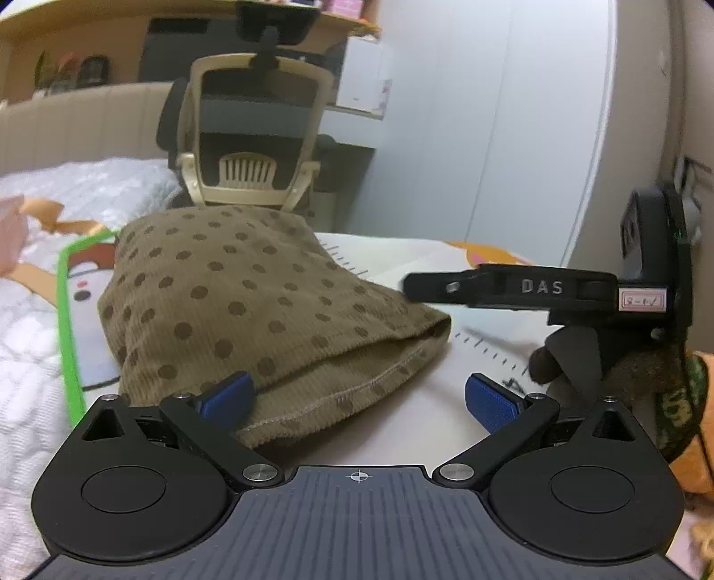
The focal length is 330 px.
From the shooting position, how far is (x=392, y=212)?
58.23 inches

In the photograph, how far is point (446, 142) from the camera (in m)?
1.110

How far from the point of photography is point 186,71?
47.99 inches

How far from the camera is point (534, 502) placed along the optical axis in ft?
0.153

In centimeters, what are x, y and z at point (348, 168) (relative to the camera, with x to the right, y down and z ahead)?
(-6.8, -73.8, 184.8)

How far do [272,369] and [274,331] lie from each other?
0.84 inches

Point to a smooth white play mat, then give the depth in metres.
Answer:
[402,420], 0.193 metres

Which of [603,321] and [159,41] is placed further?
[159,41]

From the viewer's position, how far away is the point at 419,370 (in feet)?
0.713

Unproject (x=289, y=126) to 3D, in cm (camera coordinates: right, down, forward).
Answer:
(-23.8, -56.9, 100.1)

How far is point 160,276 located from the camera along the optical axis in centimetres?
16.2

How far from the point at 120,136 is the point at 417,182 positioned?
49.47 inches

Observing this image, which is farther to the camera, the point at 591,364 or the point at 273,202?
the point at 273,202

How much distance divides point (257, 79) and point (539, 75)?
2.768ft

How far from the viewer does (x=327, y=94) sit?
95.0 cm

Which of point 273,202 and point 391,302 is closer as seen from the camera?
point 391,302

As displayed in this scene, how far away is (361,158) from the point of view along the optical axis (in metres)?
1.715

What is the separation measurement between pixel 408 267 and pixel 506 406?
307mm

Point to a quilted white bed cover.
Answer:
(27, 384)
